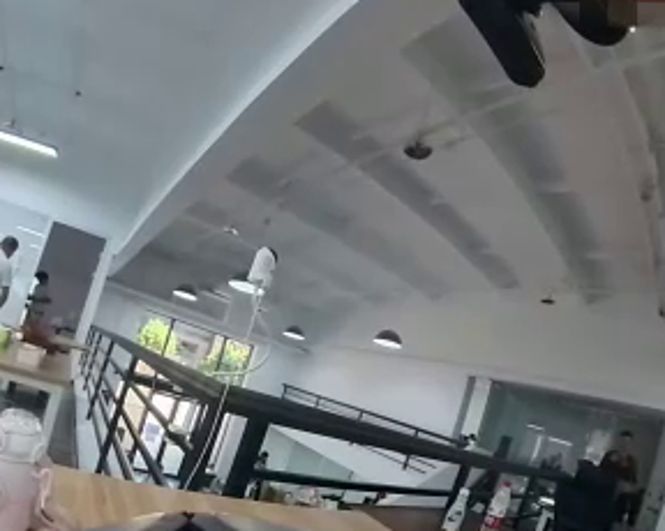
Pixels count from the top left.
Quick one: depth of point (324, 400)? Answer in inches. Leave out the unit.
239.2
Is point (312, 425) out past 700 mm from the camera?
Yes
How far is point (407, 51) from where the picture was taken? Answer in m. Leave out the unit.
2.591
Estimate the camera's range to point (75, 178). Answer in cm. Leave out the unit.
413.2
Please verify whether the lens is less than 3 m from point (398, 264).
No
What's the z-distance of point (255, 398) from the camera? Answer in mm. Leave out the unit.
923
